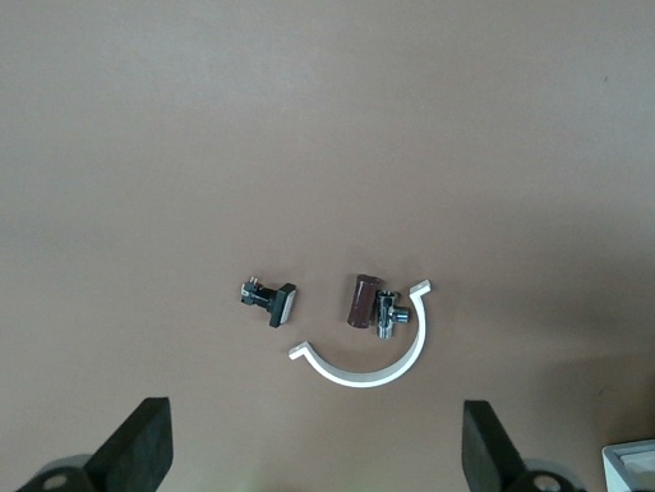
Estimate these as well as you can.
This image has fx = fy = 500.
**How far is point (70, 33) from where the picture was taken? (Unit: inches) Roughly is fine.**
About 23 inches.

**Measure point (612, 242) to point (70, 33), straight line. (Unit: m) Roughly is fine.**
0.68 meters or so.

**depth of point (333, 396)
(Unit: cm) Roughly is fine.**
Depth: 66 centimeters.

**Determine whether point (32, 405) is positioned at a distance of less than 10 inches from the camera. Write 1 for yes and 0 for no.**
0

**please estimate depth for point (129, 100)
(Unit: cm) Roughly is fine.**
Approximately 59 centimeters.

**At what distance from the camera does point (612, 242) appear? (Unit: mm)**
The camera is 573 millimeters from point (612, 242).

